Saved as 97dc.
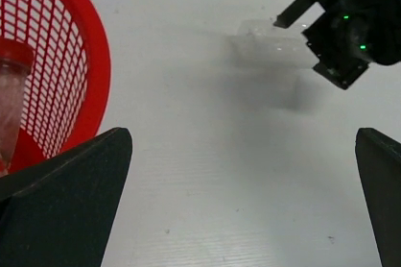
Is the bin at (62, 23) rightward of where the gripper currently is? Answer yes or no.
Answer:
no
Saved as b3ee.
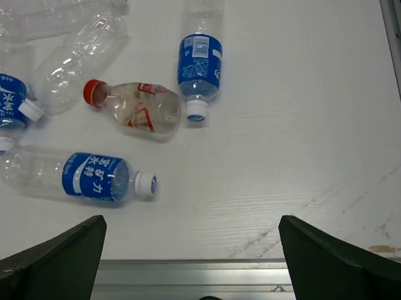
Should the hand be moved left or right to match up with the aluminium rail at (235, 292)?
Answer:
right
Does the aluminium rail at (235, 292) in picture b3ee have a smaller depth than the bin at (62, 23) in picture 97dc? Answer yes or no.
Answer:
no
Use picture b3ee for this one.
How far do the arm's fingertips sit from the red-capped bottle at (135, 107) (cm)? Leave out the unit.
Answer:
29.7
